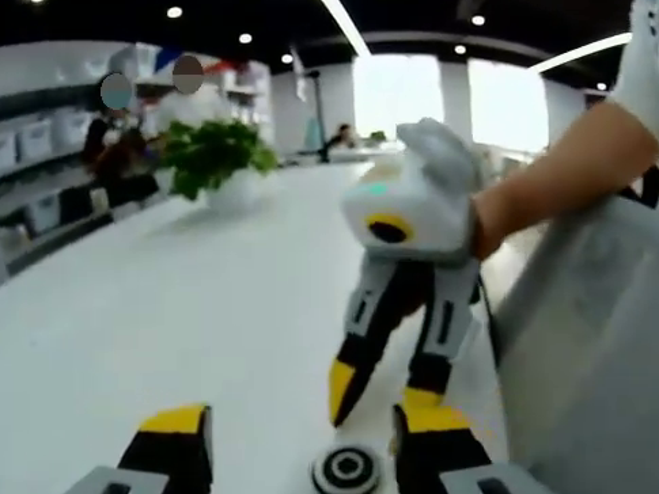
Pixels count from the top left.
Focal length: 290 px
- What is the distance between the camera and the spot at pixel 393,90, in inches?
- 170.3 inches.
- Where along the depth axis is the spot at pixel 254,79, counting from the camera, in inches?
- 149.0 inches.
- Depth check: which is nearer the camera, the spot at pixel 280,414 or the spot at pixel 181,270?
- The spot at pixel 280,414.
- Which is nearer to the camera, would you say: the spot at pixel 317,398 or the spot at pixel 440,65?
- The spot at pixel 317,398.
